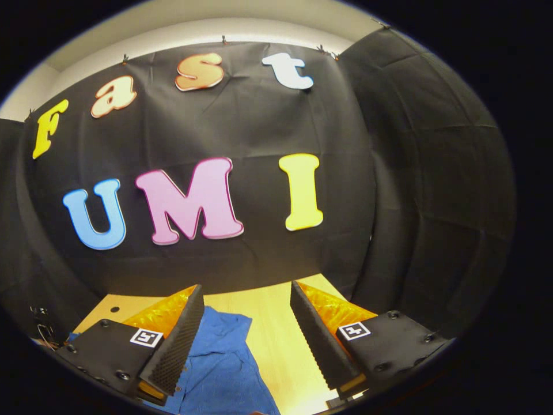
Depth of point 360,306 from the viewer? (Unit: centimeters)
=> Around 88.9 cm
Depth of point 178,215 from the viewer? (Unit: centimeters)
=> Around 56.6 cm
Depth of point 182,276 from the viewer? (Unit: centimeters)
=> Around 62.8 cm
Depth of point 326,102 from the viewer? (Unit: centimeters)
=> Around 68.0 cm
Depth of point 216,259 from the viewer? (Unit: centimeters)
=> Around 64.7 cm
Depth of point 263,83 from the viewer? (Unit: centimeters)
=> Around 58.9 cm
